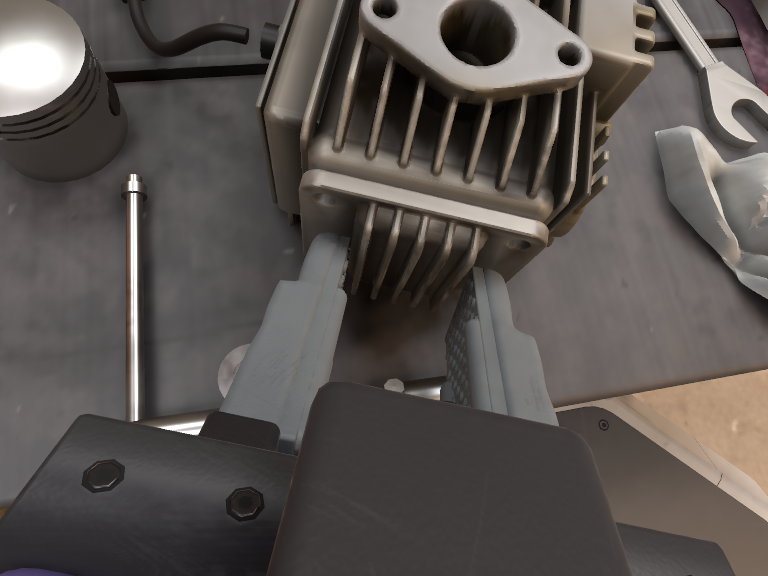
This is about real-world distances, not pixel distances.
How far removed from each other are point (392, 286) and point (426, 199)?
50 millimetres

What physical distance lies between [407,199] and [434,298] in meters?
0.050

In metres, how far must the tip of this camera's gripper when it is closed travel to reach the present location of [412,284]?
0.013

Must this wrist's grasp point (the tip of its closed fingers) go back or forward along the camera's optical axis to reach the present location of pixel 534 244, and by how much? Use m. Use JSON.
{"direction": "back", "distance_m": 0.021}

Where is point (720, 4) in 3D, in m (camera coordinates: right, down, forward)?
(0.179, -0.151, 0.273)

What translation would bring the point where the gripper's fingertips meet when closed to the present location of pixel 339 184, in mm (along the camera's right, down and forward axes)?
(-17, -27, -28)

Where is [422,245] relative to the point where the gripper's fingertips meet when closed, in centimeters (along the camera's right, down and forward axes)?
(0.5, -1.1, -2.7)

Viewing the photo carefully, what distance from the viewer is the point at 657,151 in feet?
0.782

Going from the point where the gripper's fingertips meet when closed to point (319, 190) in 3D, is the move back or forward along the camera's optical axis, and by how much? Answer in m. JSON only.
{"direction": "back", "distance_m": 0.026}

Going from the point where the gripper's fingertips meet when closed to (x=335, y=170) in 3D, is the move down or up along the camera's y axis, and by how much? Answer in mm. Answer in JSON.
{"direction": "up", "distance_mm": 31}

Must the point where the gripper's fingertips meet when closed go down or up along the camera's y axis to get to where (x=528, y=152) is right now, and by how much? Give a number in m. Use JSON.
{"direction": "up", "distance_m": 0.037}

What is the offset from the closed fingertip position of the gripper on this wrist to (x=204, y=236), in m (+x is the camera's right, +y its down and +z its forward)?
(-0.075, -0.020, 0.041)

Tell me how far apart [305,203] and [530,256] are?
0.212 feet

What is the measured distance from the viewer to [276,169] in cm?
16.4

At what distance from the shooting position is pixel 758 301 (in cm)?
22.0

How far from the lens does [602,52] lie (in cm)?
14.3

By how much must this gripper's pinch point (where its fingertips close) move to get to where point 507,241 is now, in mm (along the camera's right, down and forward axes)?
(28, -13, -20)

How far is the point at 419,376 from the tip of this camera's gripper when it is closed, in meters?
0.048

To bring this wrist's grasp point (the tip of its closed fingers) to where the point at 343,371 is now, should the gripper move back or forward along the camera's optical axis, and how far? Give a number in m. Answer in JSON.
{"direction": "forward", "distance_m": 0.032}

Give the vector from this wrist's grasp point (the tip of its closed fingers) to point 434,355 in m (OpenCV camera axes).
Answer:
(0.014, 0.025, 0.038)
